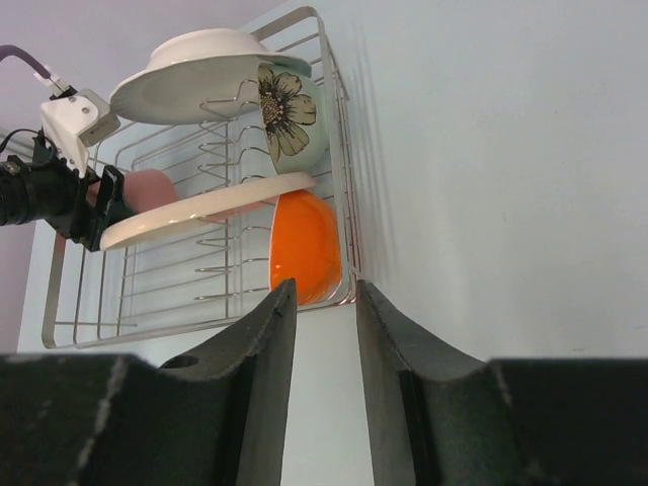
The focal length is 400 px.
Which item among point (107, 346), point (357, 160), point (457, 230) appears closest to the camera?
point (457, 230)

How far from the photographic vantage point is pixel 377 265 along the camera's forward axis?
0.405 m

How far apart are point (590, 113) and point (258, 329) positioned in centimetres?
37.8

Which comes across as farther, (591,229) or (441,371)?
(591,229)

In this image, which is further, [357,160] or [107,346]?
[107,346]

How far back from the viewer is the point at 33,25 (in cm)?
58.8

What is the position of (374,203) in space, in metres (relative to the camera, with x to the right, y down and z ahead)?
(0.048, -0.045, 0.423)

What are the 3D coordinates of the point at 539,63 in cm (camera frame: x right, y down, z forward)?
(20.3, -17.6, 37.7)

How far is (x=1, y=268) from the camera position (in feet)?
2.436

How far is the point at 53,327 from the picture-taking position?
1.554 ft

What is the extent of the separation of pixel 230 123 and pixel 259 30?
0.543 feet

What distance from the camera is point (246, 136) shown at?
1.752 feet

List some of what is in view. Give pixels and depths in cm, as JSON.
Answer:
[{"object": "orange bowl", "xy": [304, 248], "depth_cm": 31.1}]

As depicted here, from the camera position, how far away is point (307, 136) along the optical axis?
0.363 metres

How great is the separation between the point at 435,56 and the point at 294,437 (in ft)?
1.422

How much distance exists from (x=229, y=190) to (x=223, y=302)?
0.234 m

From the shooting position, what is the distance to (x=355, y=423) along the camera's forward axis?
14.82 inches

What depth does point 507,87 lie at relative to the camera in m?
0.386
